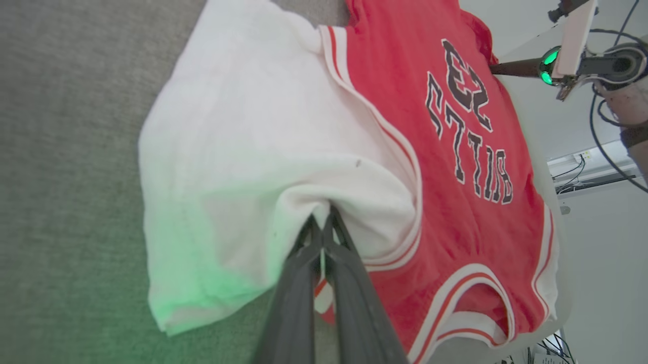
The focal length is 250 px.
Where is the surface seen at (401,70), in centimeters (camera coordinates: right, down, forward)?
(5.7, -7.4, 17.6)

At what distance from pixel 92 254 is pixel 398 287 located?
0.137 metres

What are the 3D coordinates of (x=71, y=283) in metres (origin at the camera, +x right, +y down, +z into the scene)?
(-0.082, 0.036, 0.078)

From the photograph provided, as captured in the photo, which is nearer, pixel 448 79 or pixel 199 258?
pixel 199 258

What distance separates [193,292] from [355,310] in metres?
0.061

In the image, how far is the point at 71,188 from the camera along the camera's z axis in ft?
0.263

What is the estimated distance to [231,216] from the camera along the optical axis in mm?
88

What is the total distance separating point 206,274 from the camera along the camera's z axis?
8.9 cm

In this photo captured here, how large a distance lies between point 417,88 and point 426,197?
8.0cm

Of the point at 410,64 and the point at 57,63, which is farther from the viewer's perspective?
the point at 410,64

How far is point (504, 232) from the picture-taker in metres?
0.239

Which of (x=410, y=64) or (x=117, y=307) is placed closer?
(x=117, y=307)

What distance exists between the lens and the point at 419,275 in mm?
143

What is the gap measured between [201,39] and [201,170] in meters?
0.059

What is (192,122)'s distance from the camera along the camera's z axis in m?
0.094

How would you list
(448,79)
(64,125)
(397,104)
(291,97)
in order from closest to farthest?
1. (64,125)
2. (291,97)
3. (397,104)
4. (448,79)

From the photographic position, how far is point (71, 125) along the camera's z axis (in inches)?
3.21

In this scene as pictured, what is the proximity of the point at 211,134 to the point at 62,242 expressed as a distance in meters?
0.059

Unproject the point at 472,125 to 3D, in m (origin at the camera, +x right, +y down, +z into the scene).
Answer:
(0.146, -0.048, 0.241)

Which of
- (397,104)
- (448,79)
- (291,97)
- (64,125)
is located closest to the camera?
(64,125)

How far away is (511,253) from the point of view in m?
0.238

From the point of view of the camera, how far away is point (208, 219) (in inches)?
3.47

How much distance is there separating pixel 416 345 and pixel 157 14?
0.211m
